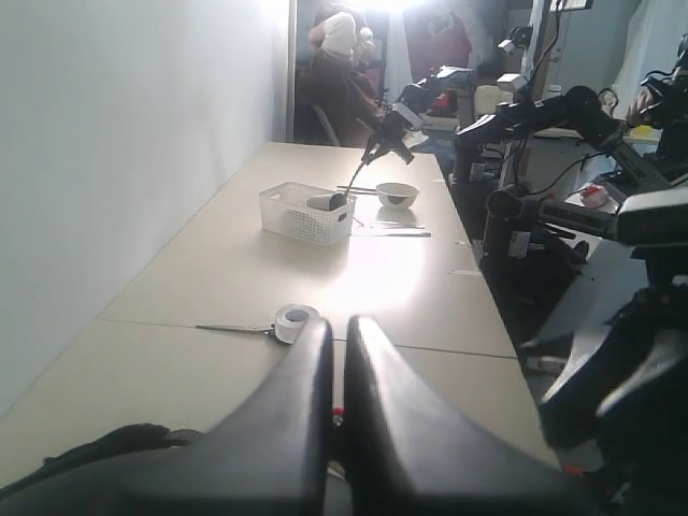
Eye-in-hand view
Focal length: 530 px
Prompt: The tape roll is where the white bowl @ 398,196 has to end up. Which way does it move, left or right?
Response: Left

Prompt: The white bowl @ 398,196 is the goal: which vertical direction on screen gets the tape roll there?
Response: Up

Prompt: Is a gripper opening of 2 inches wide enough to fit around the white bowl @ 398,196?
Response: No

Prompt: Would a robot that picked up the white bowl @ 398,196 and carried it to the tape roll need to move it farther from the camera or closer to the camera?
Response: Closer

